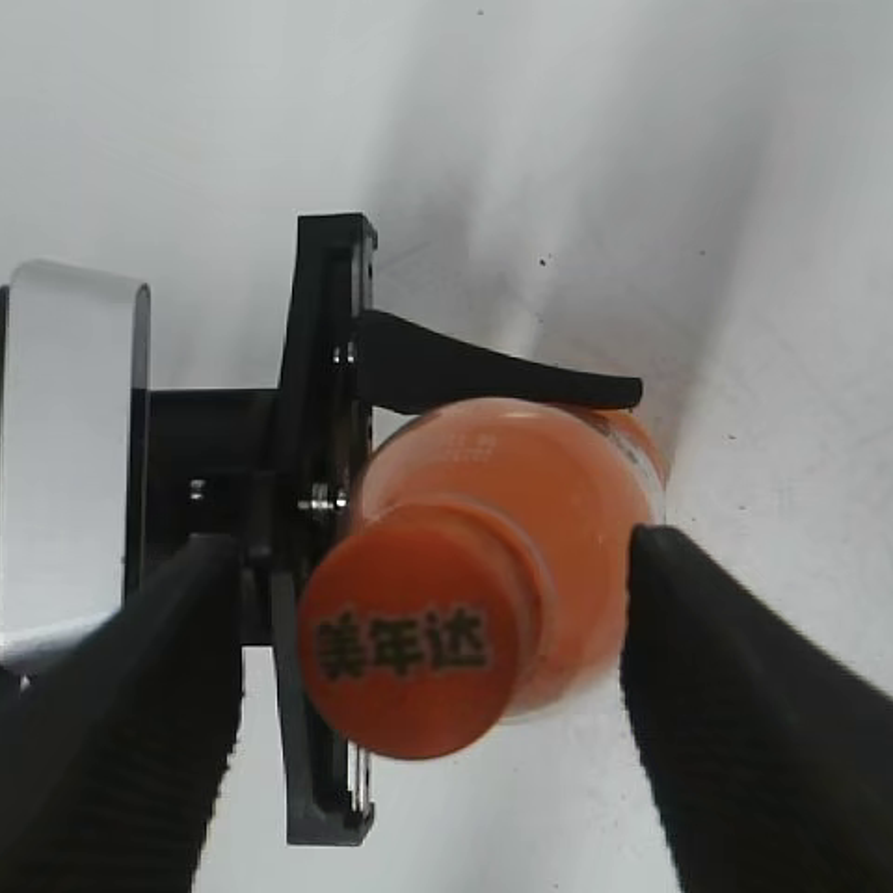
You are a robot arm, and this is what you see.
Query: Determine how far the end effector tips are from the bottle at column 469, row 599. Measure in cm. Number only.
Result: 1.1
